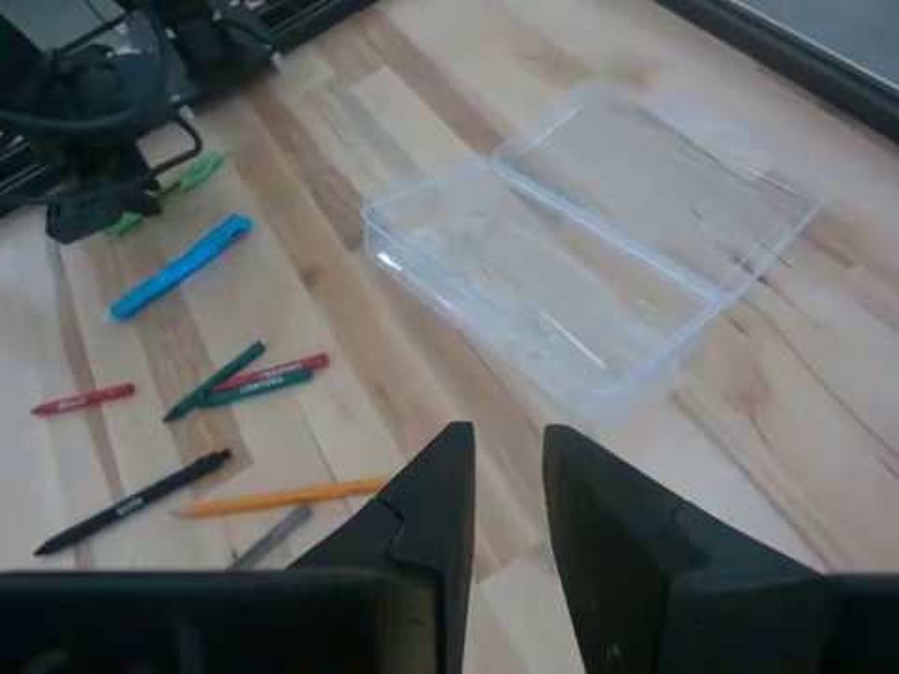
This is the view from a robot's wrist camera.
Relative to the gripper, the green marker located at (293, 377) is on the left.
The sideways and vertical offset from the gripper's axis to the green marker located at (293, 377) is 0.123 meters left and 0.118 meters down.
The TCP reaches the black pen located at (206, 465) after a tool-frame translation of 0.176 meters left, 0.166 meters down and 0.257 meters forward.
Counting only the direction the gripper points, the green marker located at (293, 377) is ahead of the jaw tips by 0.296 meters.
